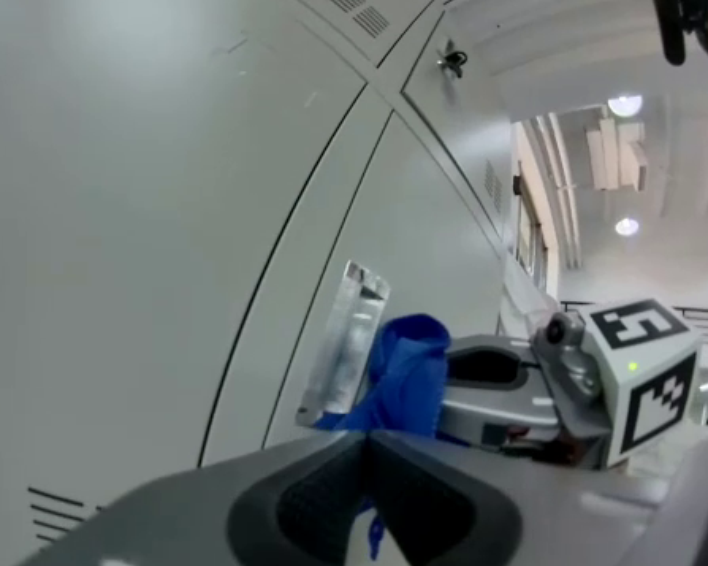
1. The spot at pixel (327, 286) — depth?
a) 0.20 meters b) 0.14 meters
b) 0.14 meters
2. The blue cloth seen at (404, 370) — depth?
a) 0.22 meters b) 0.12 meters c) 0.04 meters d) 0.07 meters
b) 0.12 meters
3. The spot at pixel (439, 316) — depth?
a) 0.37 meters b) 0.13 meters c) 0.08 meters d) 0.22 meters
d) 0.22 meters
